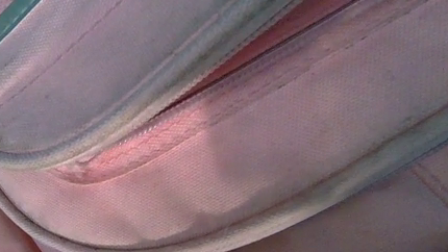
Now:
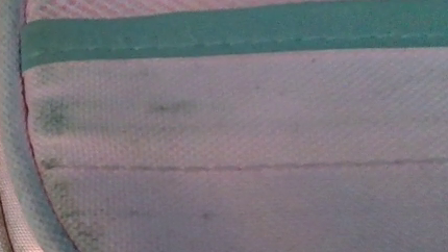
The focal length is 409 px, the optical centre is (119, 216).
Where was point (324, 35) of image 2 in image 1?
out of view
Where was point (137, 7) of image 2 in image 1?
out of view
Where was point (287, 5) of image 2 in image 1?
out of view
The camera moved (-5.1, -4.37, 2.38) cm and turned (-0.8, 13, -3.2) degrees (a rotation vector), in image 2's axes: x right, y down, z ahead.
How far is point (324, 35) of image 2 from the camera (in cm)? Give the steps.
Same point in image 1: out of view, so can't triangulate
Depth ≈ 7.2 cm
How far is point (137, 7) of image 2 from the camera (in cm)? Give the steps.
Same point in image 1: out of view, so can't triangulate
Depth ≈ 7.4 cm
